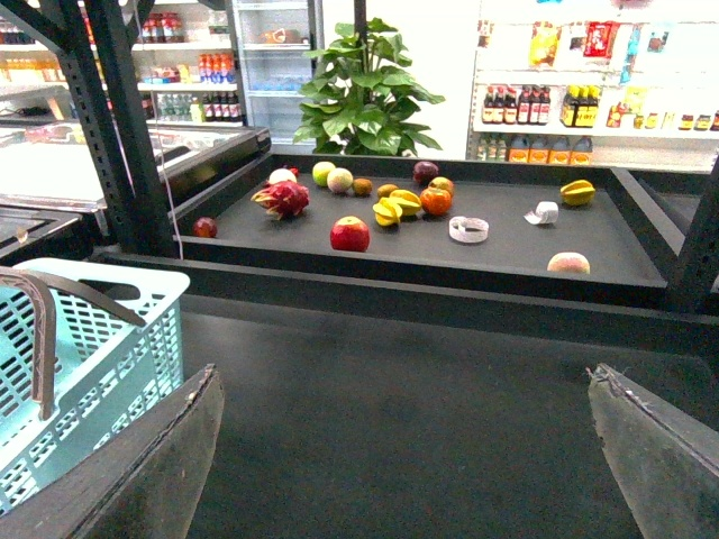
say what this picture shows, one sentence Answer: A store-like scene with assorted fruit scattered in a dark display bin, a pale aqua basket at the left, and stocked shelves behind.
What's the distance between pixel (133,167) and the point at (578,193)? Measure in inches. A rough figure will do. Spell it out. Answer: forty-six inches
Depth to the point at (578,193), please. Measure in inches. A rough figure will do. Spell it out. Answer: fifty-one inches
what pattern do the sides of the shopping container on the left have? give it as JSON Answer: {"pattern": "rows of small slots or holes"}
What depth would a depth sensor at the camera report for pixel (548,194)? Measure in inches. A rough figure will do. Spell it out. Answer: fifty-five inches
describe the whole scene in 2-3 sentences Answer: A dark, raised display bin holds scattered fruit, including a dragon fruit and yellow star fruit, plus a white roll of tape. A pale aqua basket with dark handles sits at the left, and dark gripper jaws show at the lower left and right. Behind are a leafy green plant and shelves of bottles and packaged goods.
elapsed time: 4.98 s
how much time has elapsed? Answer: The elapsed time is 4.98 s.
